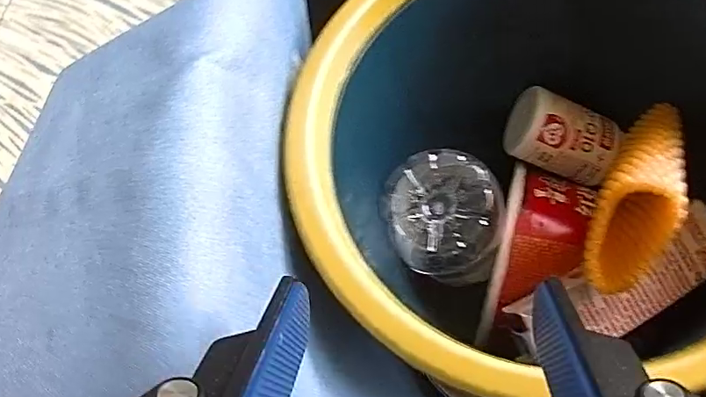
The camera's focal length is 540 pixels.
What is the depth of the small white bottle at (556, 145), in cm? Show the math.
True size ≈ 4.5 cm
Endpoints: (545, 171), (576, 103)
Size in pixels = √((576 − 545)² + (171 − 103)²) = 75 px
Distance = focal length × true size / size in pixels = 540 × 4.5 / 75 = 32.4 cm
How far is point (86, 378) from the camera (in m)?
0.123
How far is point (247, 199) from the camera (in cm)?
17.2
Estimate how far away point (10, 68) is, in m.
0.209
